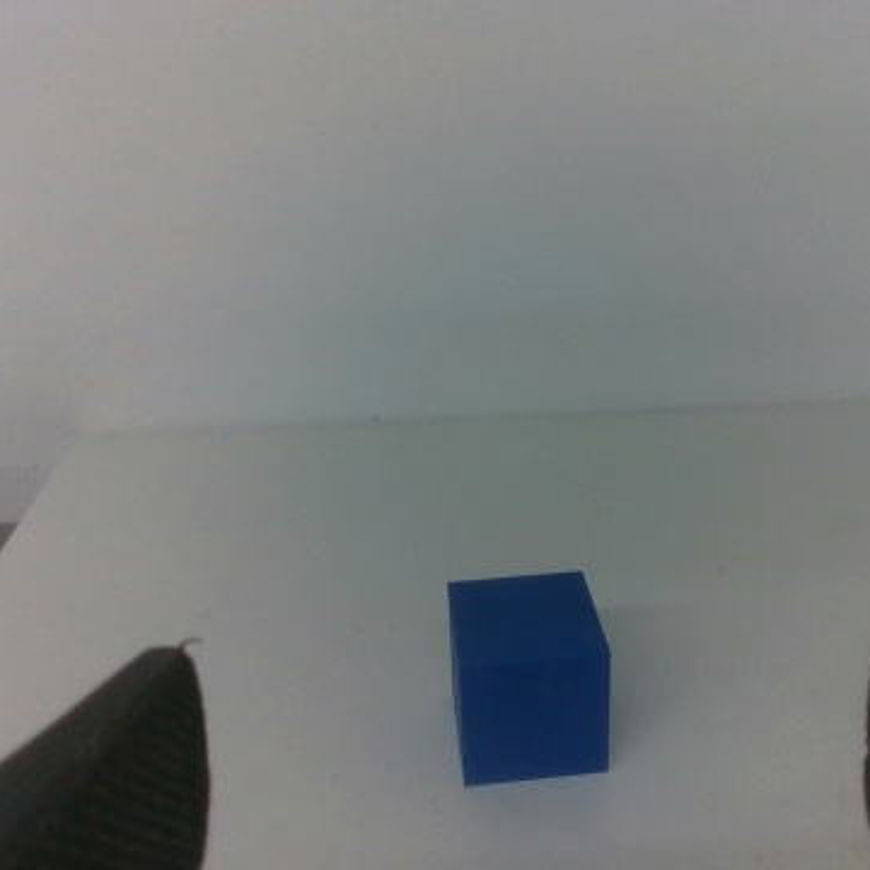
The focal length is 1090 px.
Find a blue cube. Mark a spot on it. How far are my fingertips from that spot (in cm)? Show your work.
Where the fingertips would meet: pixel (546, 703), depth ~ 11.9 cm
Blue cube: pixel (530, 677), depth ~ 35.5 cm
Ahead = object depth - fingertip depth = 35.5 - 11.9 = 23.6 cm
Right of the fingertips ~ 0.2 cm
Down from the fingertips ~ 4.8 cm
Straight-line distance = sqrt(ahead**2 + right**2 + down**2) = sqrt(23.6**2 + 0.2**2 + 4.8**2) = 24.1 cm
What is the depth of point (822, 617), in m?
0.455
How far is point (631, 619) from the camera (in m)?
0.458
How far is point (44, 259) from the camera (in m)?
0.593
